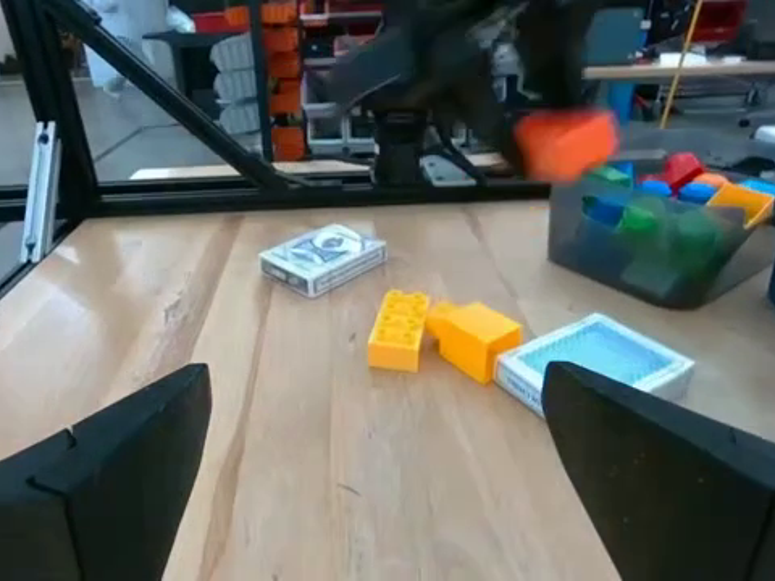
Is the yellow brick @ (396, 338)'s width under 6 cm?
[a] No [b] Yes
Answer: [b] Yes
